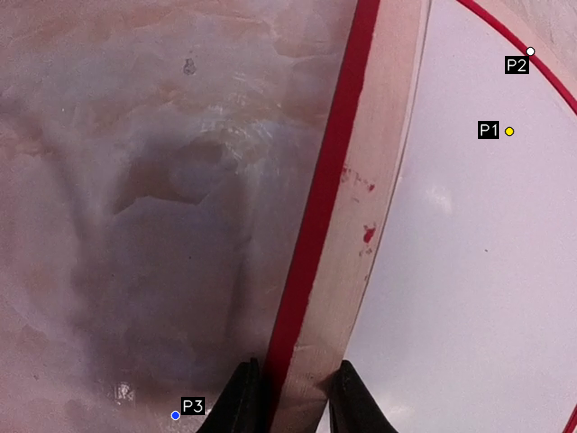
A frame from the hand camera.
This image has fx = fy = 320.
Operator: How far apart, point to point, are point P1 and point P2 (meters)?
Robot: 0.063
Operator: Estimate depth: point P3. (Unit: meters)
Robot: 0.091
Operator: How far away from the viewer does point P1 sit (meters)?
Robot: 0.121
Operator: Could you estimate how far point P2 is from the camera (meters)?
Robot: 0.126
